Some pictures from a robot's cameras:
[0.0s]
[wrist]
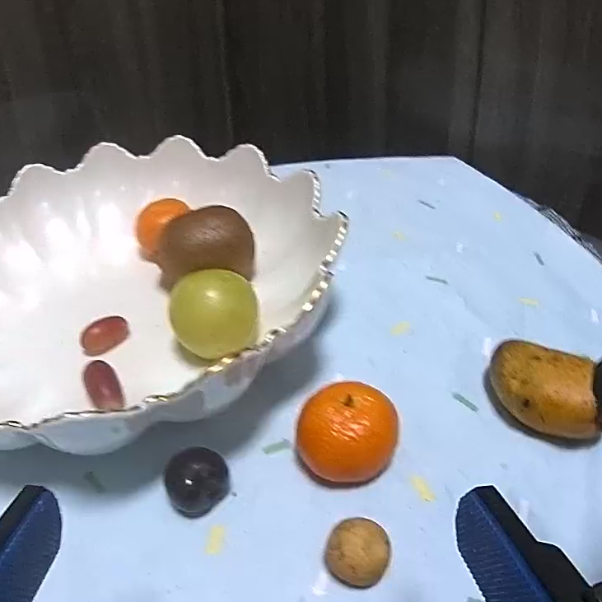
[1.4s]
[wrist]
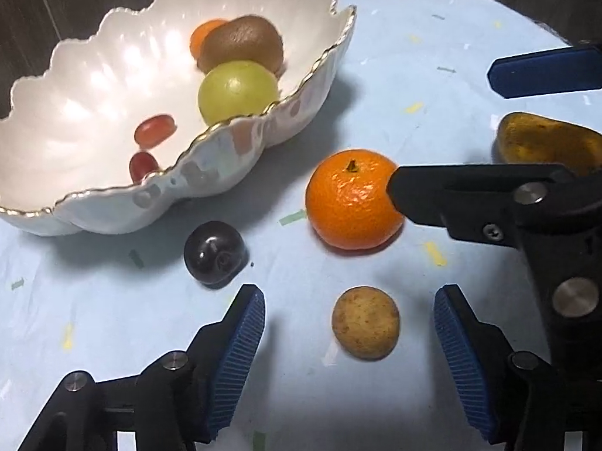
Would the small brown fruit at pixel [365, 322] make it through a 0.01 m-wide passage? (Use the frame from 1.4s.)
Nope
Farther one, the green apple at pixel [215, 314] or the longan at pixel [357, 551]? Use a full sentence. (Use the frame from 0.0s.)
Between the green apple at pixel [215, 314] and the longan at pixel [357, 551], the one lying at greater depth is the green apple.
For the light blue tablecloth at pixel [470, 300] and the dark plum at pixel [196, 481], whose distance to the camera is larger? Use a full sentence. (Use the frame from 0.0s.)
Of the light blue tablecloth at pixel [470, 300] and the dark plum at pixel [196, 481], the more remote from the camera is the light blue tablecloth.
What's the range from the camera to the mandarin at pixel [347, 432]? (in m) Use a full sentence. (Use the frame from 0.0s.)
The camera sees the mandarin at pixel [347, 432] at a depth of 0.208 m.
